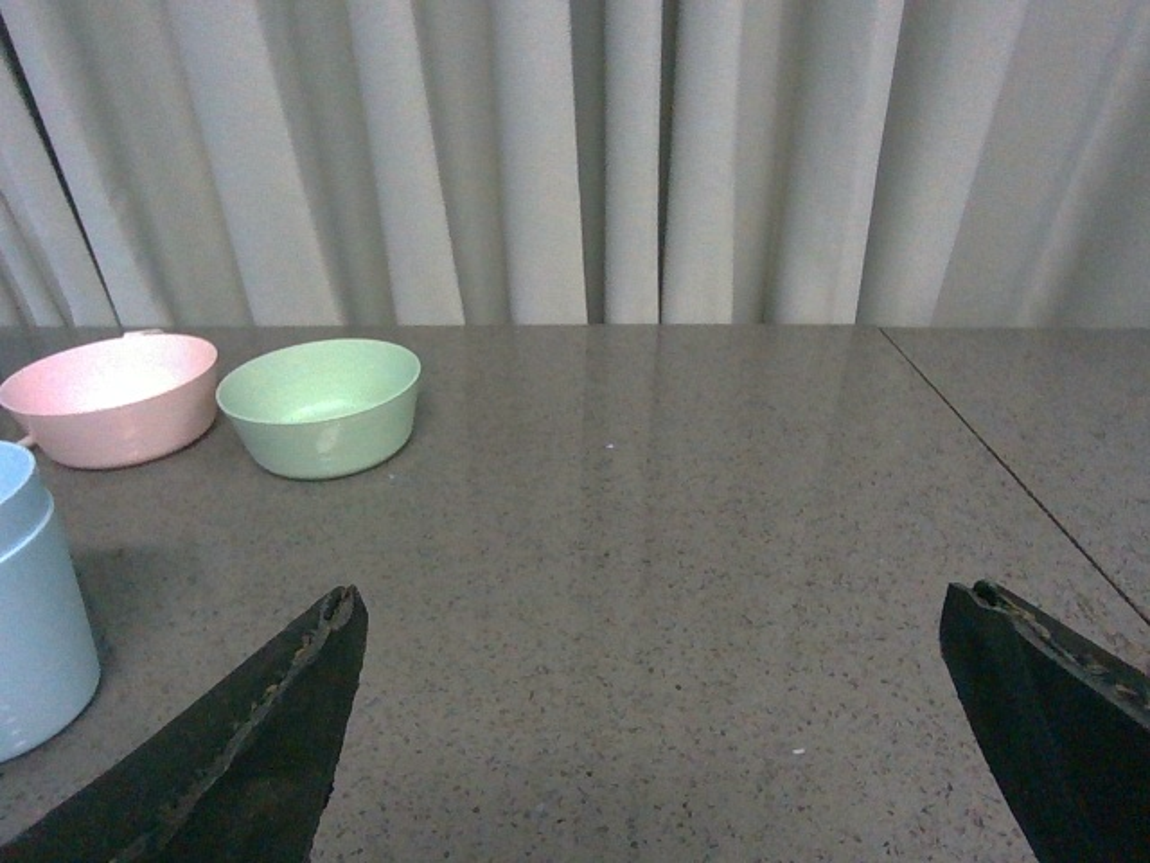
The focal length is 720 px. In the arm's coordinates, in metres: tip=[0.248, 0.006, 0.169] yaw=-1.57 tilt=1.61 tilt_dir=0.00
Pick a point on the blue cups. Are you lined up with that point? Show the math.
Blue cups: pixel (36, 603)
Going straight down, the gripper lands: below the picture
Error right in the picture: about -0.198 m
Error up in the picture: about 0.113 m
Picture right, in the arm's axes = (cos(yaw), sin(yaw)) = (cos(-1.57), sin(-1.57)) = (0.001, -1.000)
Picture up, in the arm's axes = (-sin(yaw), cos(yaw)) = (1.000, 0.001)
Move = error right * picture right + error up * picture up = -0.198 * (0.001, -1.000) + 0.113 * (1.000, 0.001) = (0.113, 0.198) m
New position = tip + move = (0.248, 0.006) + (0.113, 0.198) = (0.361, 0.204) m
Length of the move = sqrt(0.113^2 + 0.198^2) = 0.228 m
Lined up (within 0.02 m)? 0.228 >= 0.02, so no
